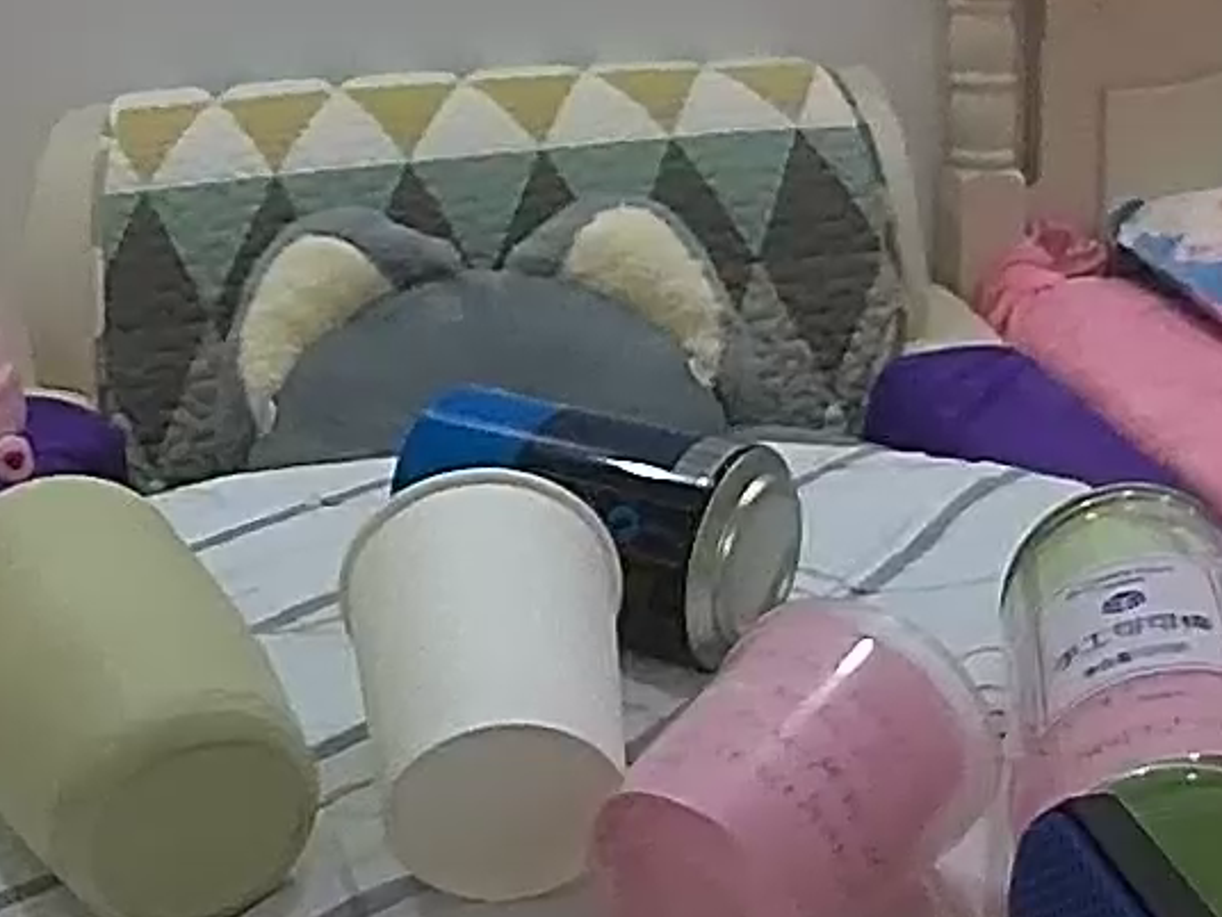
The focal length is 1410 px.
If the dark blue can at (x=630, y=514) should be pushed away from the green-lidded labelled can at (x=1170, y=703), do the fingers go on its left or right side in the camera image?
right
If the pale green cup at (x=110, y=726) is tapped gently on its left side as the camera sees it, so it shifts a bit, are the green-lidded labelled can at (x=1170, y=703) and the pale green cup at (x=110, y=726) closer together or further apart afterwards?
closer together
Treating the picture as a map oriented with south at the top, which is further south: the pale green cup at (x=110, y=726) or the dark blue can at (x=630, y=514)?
the dark blue can
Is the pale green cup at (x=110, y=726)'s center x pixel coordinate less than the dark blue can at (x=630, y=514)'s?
yes
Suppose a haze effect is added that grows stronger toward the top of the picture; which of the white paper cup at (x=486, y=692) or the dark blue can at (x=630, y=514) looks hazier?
the dark blue can
